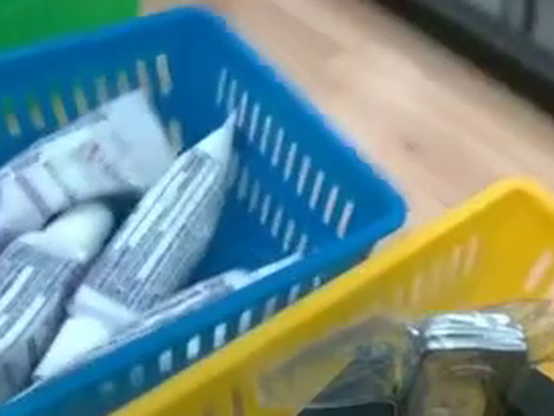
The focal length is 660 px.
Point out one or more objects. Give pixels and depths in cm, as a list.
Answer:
- small silvery tube (455, 366): 7.9 cm

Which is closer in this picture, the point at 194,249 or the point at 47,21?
the point at 194,249

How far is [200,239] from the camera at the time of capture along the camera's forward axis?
8.30 inches

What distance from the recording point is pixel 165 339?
143 mm

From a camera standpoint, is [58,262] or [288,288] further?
[58,262]

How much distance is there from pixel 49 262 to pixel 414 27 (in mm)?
218

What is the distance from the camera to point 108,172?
22.0 cm

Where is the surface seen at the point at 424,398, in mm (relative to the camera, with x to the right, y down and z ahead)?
(19, 25, 82)

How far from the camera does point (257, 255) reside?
0.23 meters

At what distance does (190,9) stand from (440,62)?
0.451ft

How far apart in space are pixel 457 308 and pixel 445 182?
81 mm

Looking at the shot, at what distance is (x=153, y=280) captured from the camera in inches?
7.64

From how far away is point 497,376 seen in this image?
82mm

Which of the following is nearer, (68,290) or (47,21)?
(68,290)

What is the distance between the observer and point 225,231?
233 mm

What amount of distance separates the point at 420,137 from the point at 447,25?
2.89 inches

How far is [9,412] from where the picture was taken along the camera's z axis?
13.2 cm

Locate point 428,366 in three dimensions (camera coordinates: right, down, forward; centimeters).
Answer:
(1.9, 2.0, 7.9)
